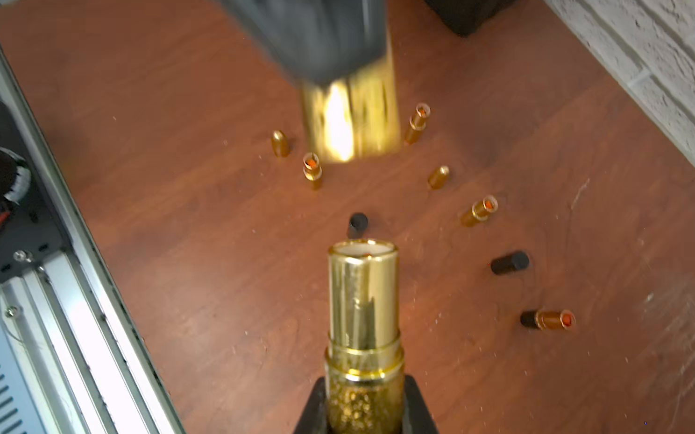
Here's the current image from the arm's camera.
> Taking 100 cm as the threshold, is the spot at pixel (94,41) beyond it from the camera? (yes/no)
No.
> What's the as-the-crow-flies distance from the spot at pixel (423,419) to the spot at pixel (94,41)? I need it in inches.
My estimate is 21.5 in.
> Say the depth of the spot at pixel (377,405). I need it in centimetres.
6.8 cm.
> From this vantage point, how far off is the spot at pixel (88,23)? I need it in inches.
I'd say 17.0 in.
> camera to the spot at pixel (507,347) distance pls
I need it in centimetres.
Estimated at 34.3 cm.
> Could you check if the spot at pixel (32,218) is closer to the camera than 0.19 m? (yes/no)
No.
